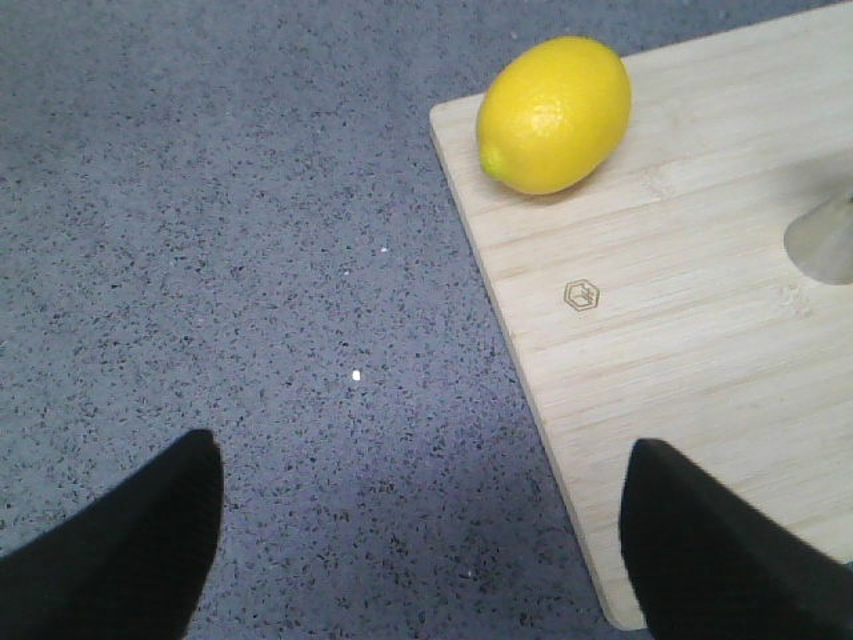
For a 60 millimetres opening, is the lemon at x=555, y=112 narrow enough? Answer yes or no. no
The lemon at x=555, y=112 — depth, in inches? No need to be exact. 12 inches
